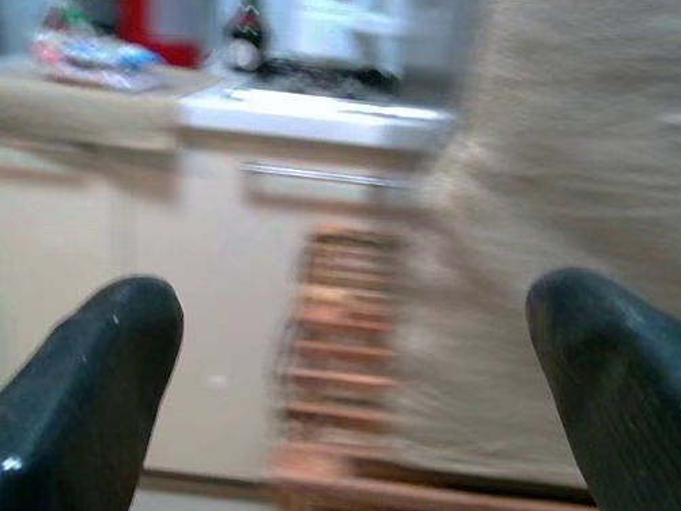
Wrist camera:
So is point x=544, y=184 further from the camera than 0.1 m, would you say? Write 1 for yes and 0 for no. 1
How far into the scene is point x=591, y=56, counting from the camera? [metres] Roughly 0.255 m
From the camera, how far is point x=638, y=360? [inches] Roughly 2.9 in
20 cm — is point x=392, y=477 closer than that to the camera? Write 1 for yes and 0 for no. 0
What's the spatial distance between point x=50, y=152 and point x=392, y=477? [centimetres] Roughly 67.9 cm
